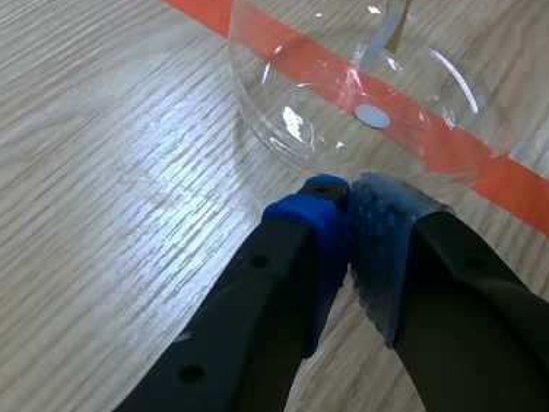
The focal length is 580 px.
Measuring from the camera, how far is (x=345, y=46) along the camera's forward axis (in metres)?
0.207

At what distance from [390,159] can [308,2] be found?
0.080 meters

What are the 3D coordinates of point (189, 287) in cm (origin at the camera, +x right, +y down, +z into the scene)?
(-2.3, 2.1, 15.6)

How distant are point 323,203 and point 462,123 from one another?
0.100 metres

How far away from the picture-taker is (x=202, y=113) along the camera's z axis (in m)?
0.187

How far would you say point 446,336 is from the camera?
92 millimetres

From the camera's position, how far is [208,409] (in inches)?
2.51

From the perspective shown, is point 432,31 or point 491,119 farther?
point 432,31

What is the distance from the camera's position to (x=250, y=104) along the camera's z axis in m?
0.189

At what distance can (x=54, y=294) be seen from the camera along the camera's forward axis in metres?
0.153

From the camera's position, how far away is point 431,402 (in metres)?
0.100

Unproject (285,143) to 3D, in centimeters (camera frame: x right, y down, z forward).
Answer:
(0.4, -2.0, 18.1)

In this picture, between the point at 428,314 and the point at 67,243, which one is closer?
the point at 428,314

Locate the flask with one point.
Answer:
(418, 6)

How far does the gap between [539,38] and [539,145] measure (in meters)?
0.056

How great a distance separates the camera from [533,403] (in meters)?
0.070

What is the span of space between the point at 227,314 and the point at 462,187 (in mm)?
119

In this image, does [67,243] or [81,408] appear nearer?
[81,408]
